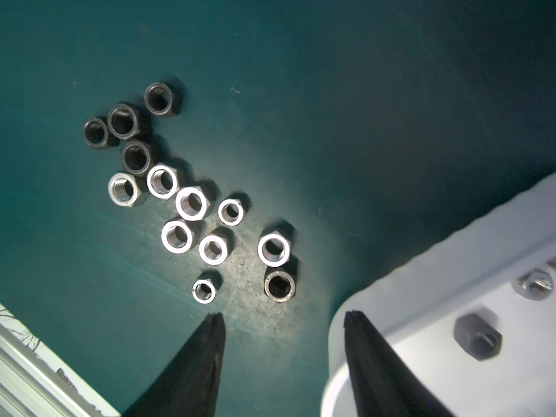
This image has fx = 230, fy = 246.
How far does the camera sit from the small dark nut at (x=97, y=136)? 17.2 centimeters
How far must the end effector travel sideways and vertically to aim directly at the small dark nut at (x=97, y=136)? 13.9 centimeters left and 5.2 centimeters up
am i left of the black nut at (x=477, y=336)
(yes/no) yes
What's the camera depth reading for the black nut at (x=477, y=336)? 17.0 centimeters
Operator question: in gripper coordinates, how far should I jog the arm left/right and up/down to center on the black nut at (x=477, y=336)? 14.1 centimeters right and 6.9 centimeters down
